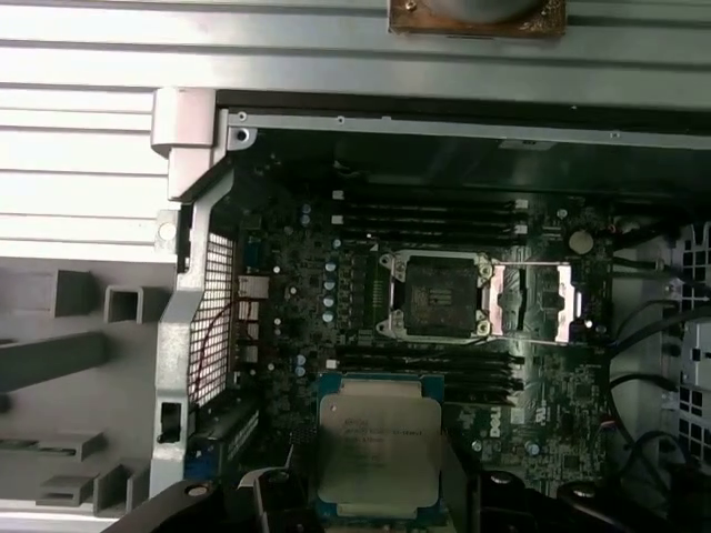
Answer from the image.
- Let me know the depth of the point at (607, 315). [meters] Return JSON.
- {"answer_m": 0.363}
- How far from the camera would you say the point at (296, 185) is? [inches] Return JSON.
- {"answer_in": 14.5}
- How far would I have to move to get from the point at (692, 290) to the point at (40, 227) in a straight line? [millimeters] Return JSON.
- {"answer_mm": 564}
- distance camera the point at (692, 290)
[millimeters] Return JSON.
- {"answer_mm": 357}
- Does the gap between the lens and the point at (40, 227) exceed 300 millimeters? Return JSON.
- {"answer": true}
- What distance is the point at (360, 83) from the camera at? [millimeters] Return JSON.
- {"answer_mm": 396}
